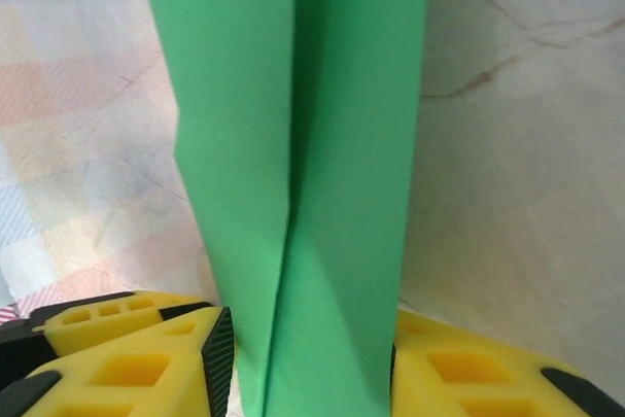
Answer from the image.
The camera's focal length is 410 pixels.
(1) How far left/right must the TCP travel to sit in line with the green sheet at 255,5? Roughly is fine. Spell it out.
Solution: left: one centimetre
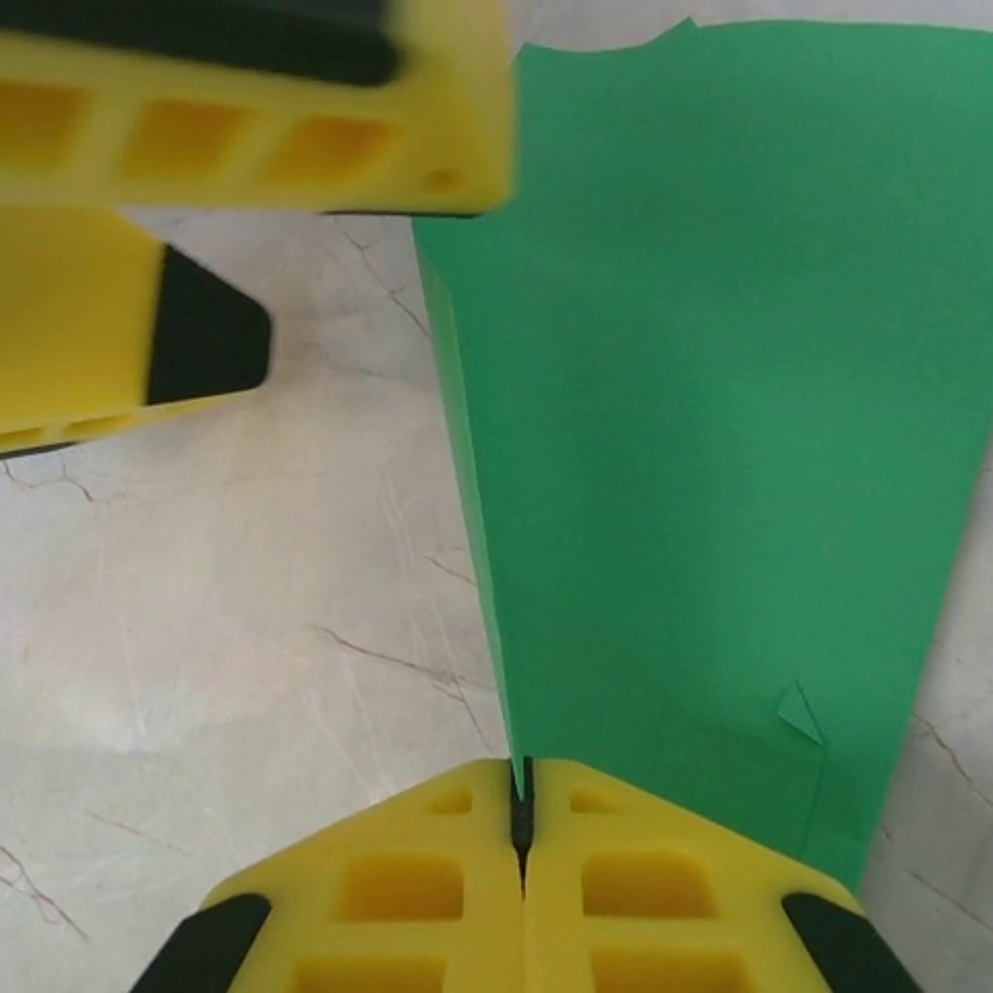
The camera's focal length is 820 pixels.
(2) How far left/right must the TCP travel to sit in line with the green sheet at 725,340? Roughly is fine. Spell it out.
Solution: right: three centimetres
